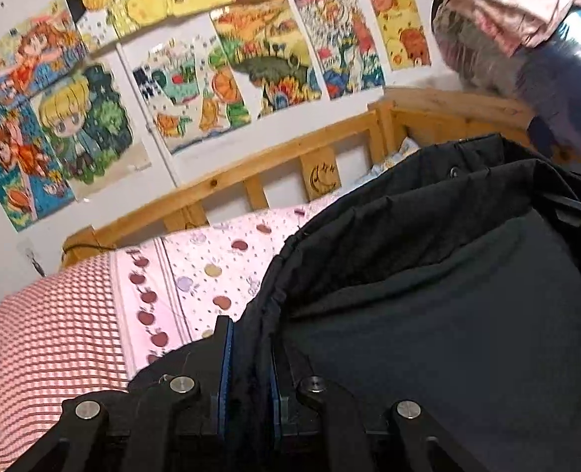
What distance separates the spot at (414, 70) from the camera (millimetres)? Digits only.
1026
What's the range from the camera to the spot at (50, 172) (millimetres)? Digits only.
681
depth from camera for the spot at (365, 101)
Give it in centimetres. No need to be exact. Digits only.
99
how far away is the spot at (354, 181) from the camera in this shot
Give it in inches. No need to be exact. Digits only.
41
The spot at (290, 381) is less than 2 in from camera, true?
No.
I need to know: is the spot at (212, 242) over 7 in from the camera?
Yes.
